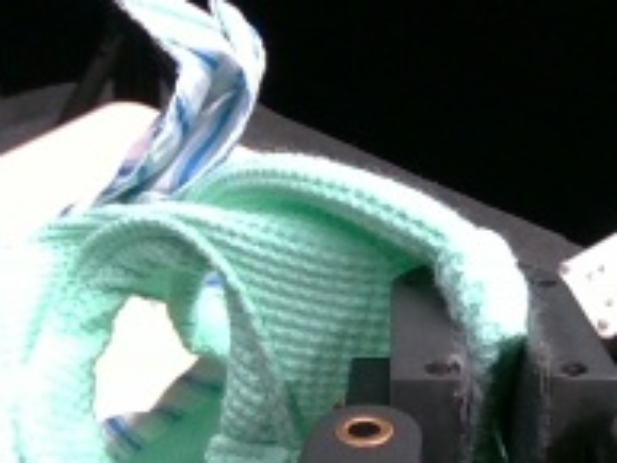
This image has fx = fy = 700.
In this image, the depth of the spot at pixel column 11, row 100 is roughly 190 cm.
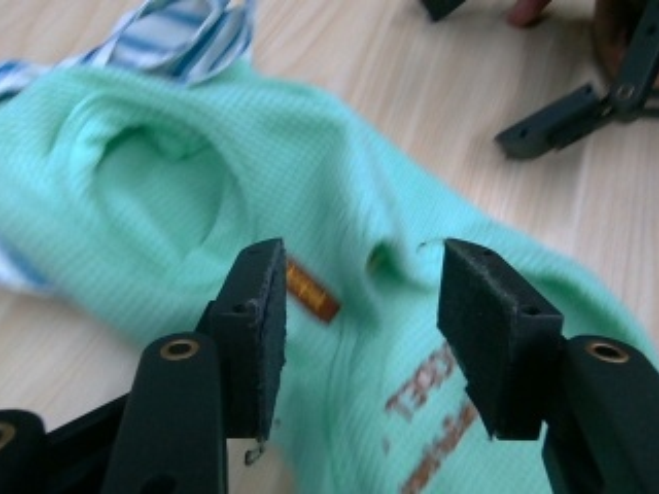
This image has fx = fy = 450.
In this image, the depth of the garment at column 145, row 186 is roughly 16 cm.
